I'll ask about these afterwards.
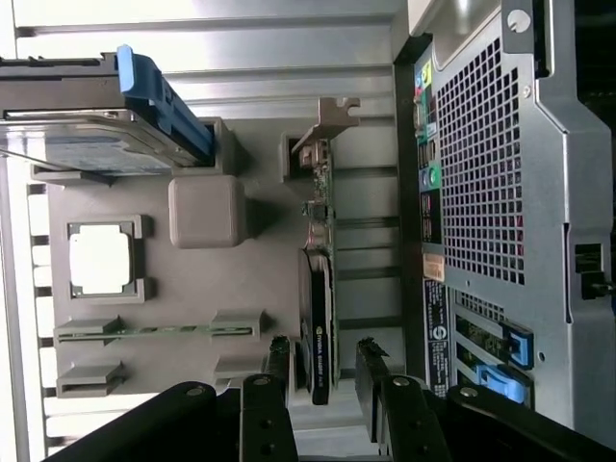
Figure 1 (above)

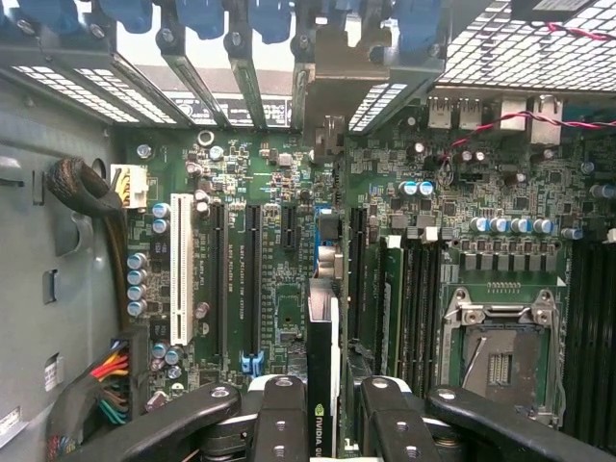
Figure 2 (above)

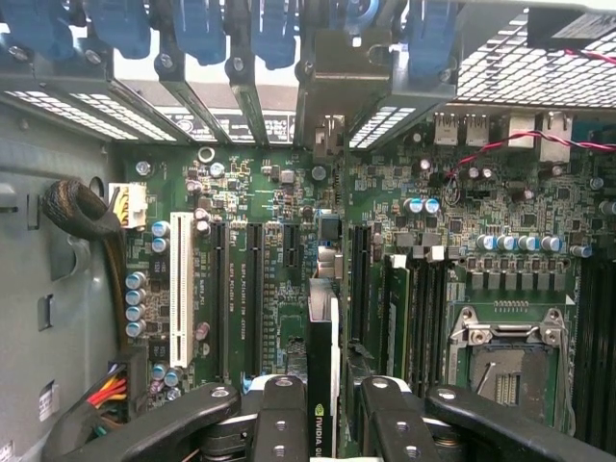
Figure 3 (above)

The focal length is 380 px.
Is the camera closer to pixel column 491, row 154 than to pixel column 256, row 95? No.
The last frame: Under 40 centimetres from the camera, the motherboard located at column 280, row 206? Yes.
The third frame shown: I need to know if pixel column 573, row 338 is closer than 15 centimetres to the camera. No.
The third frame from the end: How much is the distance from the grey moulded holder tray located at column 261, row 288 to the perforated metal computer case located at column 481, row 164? 17.8 centimetres.
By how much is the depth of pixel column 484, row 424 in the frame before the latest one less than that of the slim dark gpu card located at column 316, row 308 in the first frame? 13.2 centimetres.
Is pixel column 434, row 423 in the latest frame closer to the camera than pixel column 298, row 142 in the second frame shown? Yes.
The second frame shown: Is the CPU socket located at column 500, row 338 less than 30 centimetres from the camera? Yes.
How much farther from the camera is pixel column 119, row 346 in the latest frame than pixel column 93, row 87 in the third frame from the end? 7.9 centimetres.
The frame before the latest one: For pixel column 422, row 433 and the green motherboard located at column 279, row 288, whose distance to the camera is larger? The green motherboard located at column 279, row 288.
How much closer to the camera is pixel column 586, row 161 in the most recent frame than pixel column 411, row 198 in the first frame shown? 5.3 centimetres.
